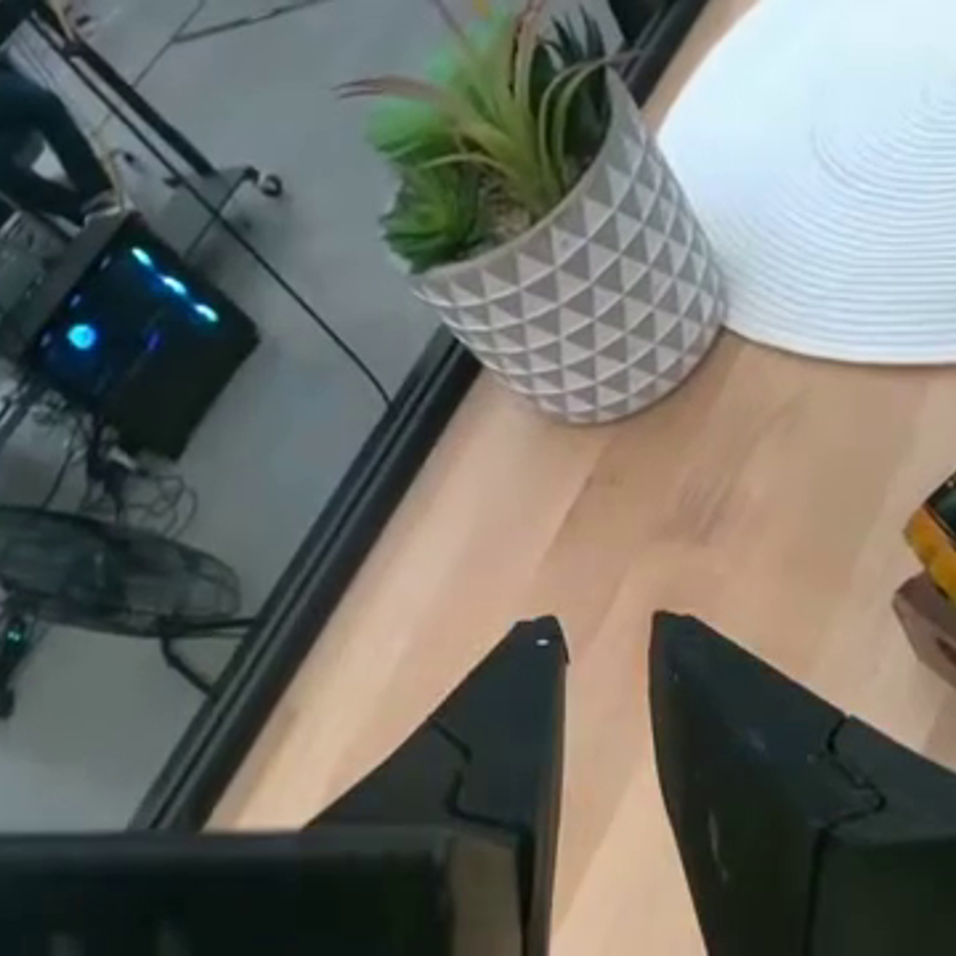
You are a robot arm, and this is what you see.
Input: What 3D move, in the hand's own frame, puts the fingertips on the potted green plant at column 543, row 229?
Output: Left: 0.1 centimetres, up: 3.4 centimetres, forward: 26.5 centimetres
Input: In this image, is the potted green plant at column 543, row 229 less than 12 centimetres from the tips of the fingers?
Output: No
